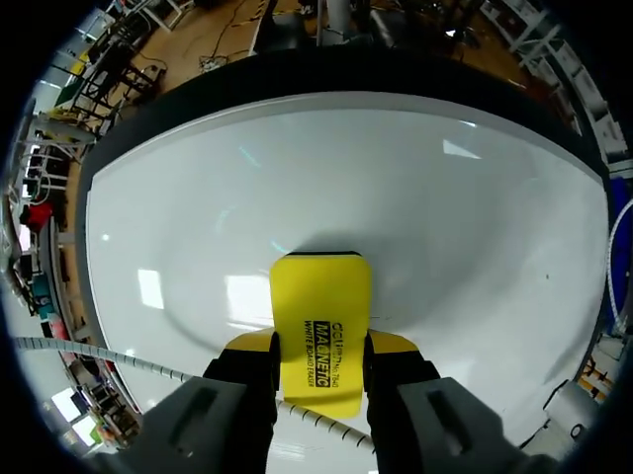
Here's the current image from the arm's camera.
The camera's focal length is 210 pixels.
Between pixel (468,204) and the eraser at pixel (318,296), the greater distance from the camera belongs to pixel (468,204).
In camera coordinates, the whiteboard at pixel (445,217) has a depth of 114 millimeters.
Looking through the camera, pixel (205,103) is about 128 millimeters away.
Pixel (444,138) appears at a camera distance of 110 millimeters.
Going straight from the whiteboard at pixel (445,217) to the eraser at pixel (318,296) covers 91 millimeters.
The distance between the lens and pixel (228,131) is 126 millimeters.
Along the camera's viewing axis, pixel (331,178) is 120 millimeters out.
The camera sees pixel (226,197) at a depth of 128 millimeters.
